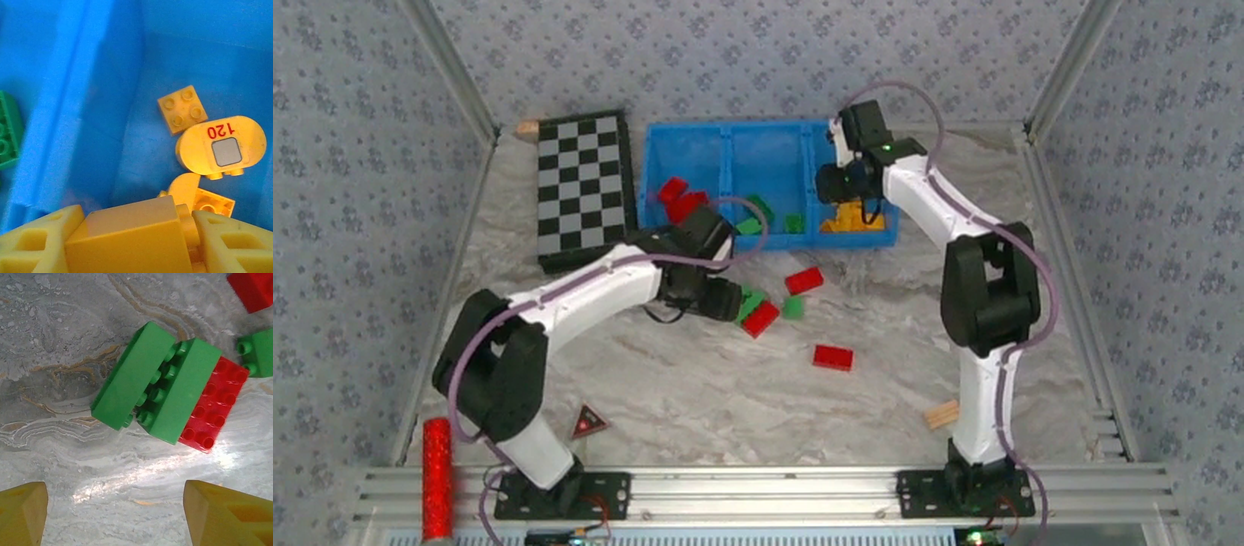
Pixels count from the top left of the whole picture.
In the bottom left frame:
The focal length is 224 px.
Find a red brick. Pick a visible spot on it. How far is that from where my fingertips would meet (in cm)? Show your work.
Where the fingertips would meet: at (114, 494), depth ≈ 9.3 cm
Red brick: at (214, 407), depth ≈ 15.0 cm
Forward = object depth - fingertip depth = 15.0 - 9.3 = 5.7 cm
Right of the fingertips ≈ 6.8 cm
Down from the fingertips ≈ -3.7 cm
Distance = √(forward² + right² + down²) = √(5.7² + 6.8² + (-3.7)²) = 9.6 cm
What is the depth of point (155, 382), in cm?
14.8
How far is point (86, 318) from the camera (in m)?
0.15
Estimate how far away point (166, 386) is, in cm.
13.6
